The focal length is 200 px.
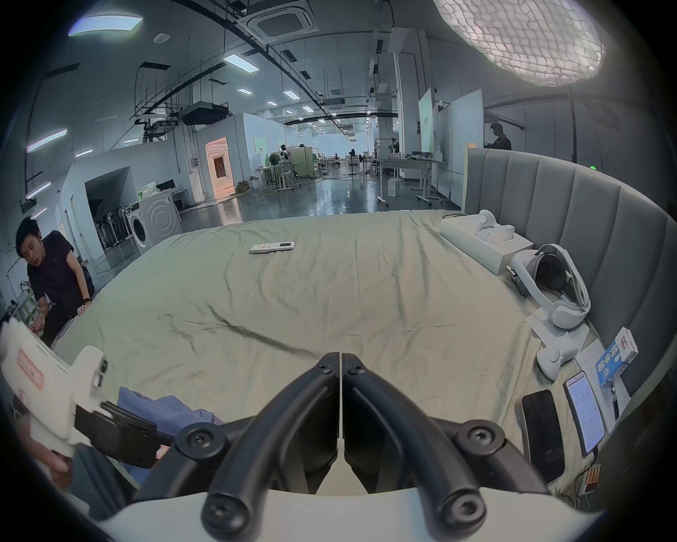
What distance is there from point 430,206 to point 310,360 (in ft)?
10.886

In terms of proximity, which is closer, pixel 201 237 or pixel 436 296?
pixel 436 296

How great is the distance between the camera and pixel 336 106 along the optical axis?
217.42 inches

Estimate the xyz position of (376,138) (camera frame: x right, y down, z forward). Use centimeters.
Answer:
(124.1, -434.8, 562.4)

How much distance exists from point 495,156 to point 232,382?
1086 mm

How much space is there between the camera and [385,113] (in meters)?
5.300

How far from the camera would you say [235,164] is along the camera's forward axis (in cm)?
583.1

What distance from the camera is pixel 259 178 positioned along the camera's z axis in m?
5.963

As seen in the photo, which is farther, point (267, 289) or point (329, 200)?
point (329, 200)

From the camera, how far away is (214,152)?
569.2cm

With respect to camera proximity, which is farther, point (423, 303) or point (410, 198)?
point (410, 198)

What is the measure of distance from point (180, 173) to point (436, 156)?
7.960 meters

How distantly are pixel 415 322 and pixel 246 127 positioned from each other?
771.8 centimetres

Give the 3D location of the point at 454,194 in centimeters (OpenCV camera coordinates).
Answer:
(198.8, -131.0, 291.8)

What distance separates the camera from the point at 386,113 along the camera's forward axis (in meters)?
5.279

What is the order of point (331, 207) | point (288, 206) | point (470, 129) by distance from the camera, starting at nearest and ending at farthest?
point (470, 129)
point (331, 207)
point (288, 206)

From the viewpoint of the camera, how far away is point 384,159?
2792 millimetres

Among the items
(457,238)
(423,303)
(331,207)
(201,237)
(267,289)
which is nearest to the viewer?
(423,303)

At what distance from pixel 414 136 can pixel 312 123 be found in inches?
135.91

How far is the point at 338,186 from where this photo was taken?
4.944 metres

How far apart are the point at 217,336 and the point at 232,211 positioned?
14.936 ft

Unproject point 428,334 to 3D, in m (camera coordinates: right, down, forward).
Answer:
(0.161, 0.113, 0.325)

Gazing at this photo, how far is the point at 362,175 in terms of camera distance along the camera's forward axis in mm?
5939
